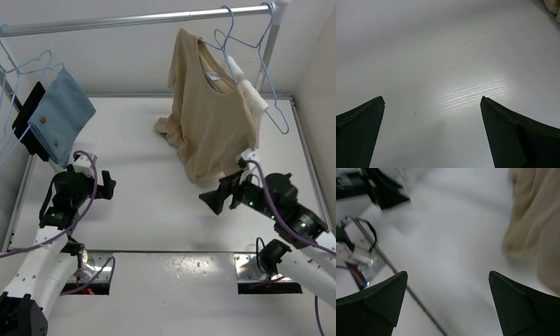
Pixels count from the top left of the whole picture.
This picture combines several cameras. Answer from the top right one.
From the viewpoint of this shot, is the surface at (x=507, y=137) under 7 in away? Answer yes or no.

yes

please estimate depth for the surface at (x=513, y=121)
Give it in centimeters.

I'd estimate 9.0 cm.

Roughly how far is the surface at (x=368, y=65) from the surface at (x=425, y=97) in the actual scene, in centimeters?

Looks like 10.6 cm.

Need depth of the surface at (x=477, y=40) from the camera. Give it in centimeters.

That's 30.4 cm.

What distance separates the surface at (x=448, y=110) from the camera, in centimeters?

I'd say 26.6 cm.

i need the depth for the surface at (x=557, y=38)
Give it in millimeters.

Estimated at 334 mm.

